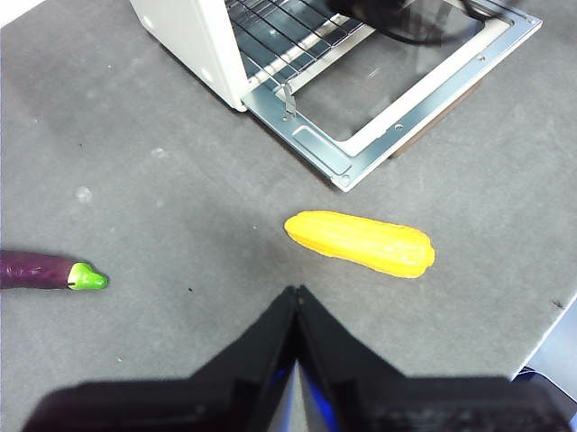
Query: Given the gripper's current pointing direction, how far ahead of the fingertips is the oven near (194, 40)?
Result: Approx. 327 millimetres.
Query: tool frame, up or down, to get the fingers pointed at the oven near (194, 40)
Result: Up.
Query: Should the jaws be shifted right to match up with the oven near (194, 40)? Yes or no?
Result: No
